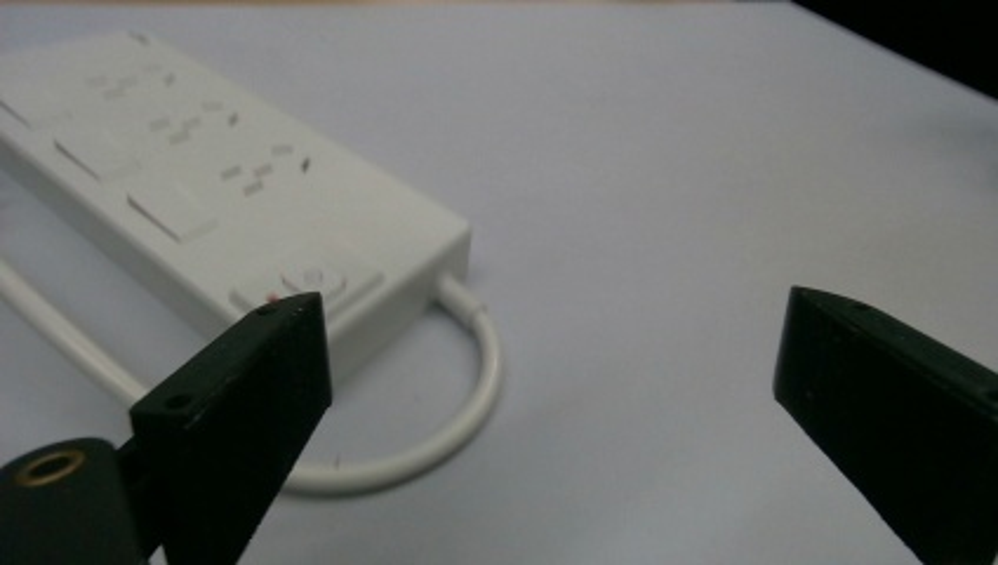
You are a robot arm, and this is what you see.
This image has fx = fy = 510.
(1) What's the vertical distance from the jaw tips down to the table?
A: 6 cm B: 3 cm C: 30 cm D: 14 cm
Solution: A
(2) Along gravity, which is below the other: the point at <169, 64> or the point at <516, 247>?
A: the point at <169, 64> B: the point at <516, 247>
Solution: B
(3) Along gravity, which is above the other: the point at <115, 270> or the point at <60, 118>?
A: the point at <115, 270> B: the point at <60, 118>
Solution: B
